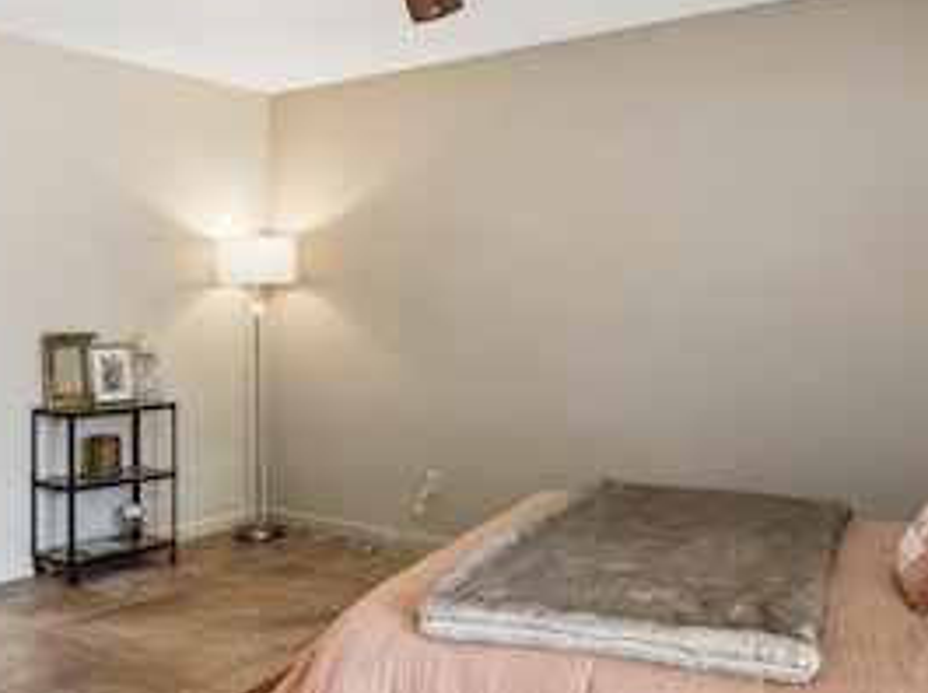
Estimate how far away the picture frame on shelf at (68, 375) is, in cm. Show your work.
Opposite edges: (68, 331), (68, 409)
Real span ≈ 38.1 cm
Span in the image = 409 − 331 = 78 px
Focal length ≈ 990 px
Depth = focal length × real span ÷ span in the image = 990 × 38.1 ÷ 78 = 483.6 cm
